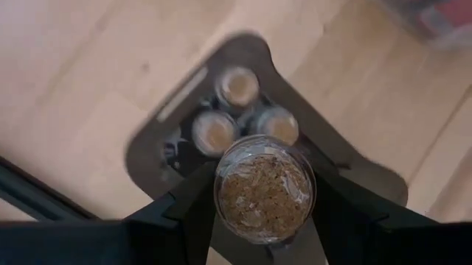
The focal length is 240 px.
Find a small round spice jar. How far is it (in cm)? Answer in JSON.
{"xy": [264, 180], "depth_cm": 8.2}
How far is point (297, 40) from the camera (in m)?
0.27
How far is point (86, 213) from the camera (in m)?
0.23
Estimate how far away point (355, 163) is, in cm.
27.7
